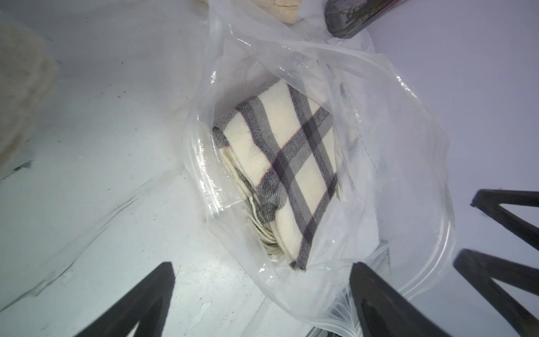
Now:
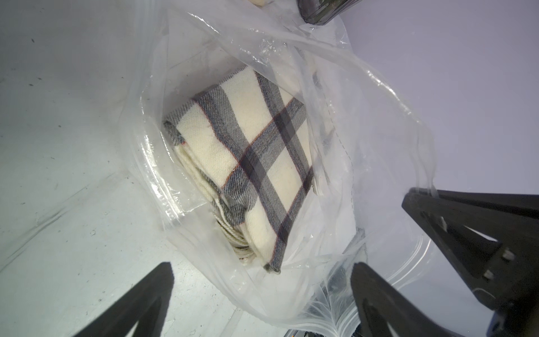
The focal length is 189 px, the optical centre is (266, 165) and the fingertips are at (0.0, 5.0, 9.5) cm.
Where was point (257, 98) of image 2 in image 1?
[288, 107]
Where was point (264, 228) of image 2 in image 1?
[291, 227]
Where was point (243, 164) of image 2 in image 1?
[275, 167]
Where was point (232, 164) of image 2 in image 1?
[266, 166]
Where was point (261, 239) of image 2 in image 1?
[289, 237]
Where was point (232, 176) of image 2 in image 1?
[265, 177]
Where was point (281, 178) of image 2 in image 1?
[308, 182]
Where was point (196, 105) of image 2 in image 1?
[239, 113]
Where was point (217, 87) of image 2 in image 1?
[255, 98]
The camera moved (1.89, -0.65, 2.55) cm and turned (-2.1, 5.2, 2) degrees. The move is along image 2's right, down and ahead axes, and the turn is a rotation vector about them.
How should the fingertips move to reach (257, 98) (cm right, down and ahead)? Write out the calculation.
Match in image 1: (288, 107)
Lens distortion: small
Corrected for the turn = (288, 107) rotated by (2.1, -5.2, -2) degrees = (269, 99)
Shift in x = 269 - 257 = 12 px
Pixels from centre = 269 - 266 = 3 px
Depth = (focal length * move right - pixels from centre * move ahead) / shift = (189 * 1.89 - 3 * 2.55) / 12 = (357.21 - 7.65) / 12 = 349.56 / 12 = 29.1 cm
Right of the camera: about -1.5 cm
Down from the camera: about -9.7 cm
Offset = (right, down, depth) - fingertips = (-1.5, -9.7, 29.1) - (0.0, 5.0, 9.5) = (-1.5, -14.7, 19.6) cm
Is that point where the fingertips would close? no
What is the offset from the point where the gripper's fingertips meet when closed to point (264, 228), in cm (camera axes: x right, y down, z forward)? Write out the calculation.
Match in image 1: (291, 227)
Lens distortion: small
Corrected for the turn = (291, 227) rotated by (2.1, -5.2, -2) degrees = (276, 218)
Shift in x = 276 - 264 = 12 px
Pixels from centre = 276 - 266 = 10 px
Depth = (focal length * move right - pixels from centre * move ahead) / shift = (189 * 1.89 - 10 * 2.55) / 12 = (357.21 - 25.5) / 12 = 331.71 / 12 = 27.6 cm
Right of the camera: about -0.4 cm
Down from the camera: about 8.6 cm
Offset = (right, down, depth) - fingertips = (-0.4, 8.6, 27.6) - (0.0, 5.0, 9.5) = (-0.4, 3.6, 18.1) cm
Is that point where the fingertips would close? no
